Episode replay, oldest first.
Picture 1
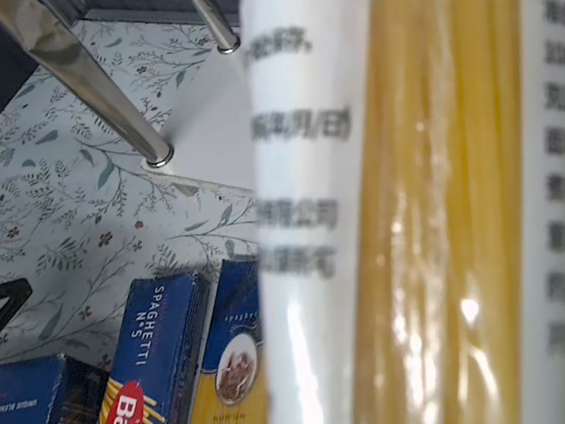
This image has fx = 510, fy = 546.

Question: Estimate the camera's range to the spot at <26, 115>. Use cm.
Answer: 84.5

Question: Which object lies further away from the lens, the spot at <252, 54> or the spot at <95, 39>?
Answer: spot at <95, 39>

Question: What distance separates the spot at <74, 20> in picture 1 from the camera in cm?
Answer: 97.3

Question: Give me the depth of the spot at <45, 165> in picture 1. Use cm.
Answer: 77.7

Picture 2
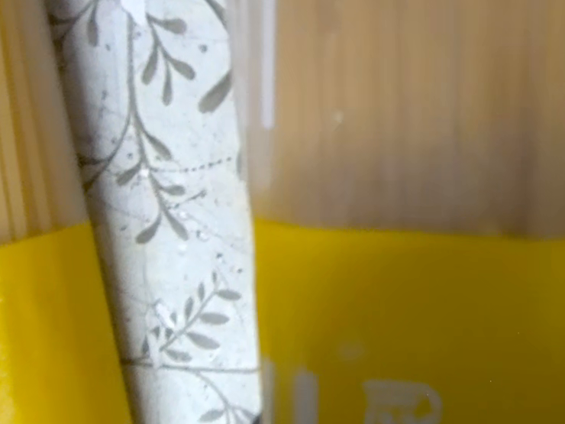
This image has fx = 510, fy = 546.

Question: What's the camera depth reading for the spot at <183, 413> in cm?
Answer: 13.9

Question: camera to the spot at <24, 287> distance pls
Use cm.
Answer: 12.4

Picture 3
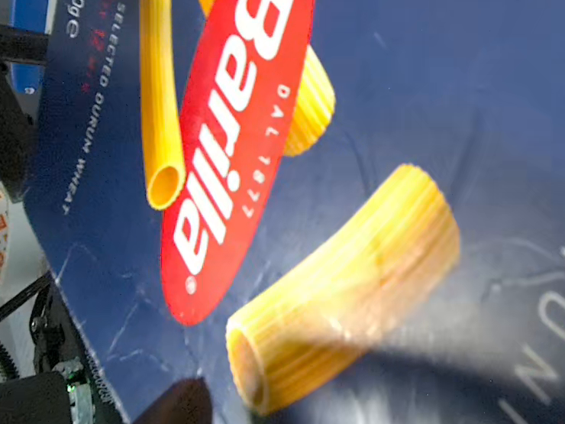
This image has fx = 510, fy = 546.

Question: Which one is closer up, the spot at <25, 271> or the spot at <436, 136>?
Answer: spot at <436, 136>

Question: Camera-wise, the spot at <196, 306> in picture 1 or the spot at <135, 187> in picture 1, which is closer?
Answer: spot at <196, 306> in picture 1

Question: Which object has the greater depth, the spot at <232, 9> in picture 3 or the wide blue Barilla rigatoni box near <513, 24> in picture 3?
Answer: spot at <232, 9> in picture 3

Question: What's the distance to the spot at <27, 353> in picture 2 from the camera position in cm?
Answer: 12.6

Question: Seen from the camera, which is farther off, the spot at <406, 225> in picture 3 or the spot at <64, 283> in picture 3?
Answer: spot at <64, 283> in picture 3

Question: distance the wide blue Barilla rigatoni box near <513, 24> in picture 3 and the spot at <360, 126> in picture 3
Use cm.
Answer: 3.2

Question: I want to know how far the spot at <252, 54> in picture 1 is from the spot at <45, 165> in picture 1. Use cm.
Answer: 77.3

